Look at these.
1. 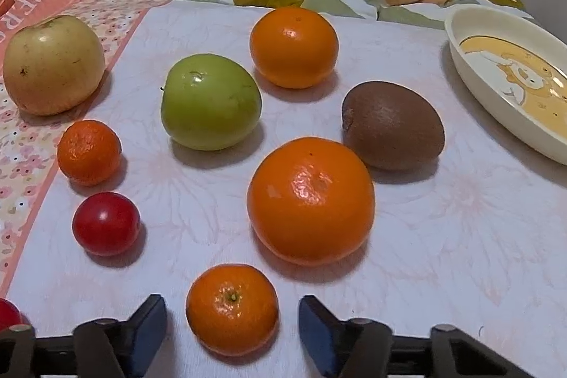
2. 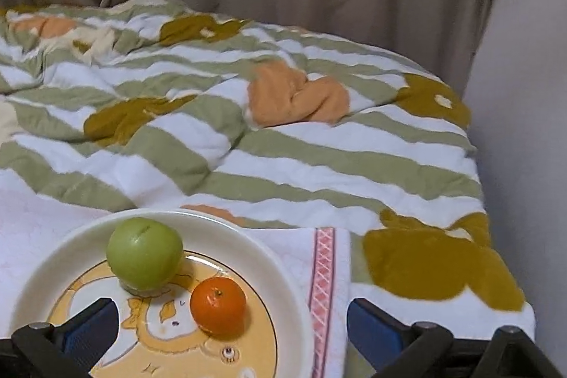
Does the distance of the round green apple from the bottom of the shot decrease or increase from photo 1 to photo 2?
Decrease
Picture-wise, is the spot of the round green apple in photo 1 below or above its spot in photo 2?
Above
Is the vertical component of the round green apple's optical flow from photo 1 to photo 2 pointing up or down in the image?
Down
